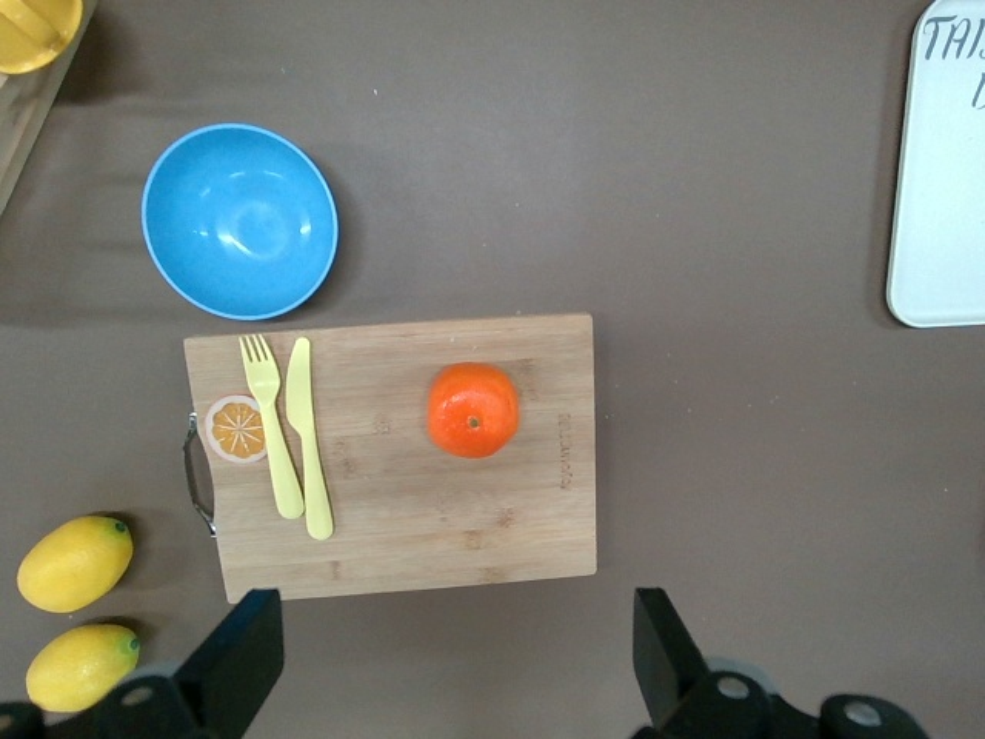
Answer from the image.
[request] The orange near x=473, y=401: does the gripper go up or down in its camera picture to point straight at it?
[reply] up
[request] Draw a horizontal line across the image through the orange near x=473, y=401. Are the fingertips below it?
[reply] yes
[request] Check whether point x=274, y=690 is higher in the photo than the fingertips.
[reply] no
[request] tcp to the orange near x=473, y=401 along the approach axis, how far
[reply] 27.8 cm
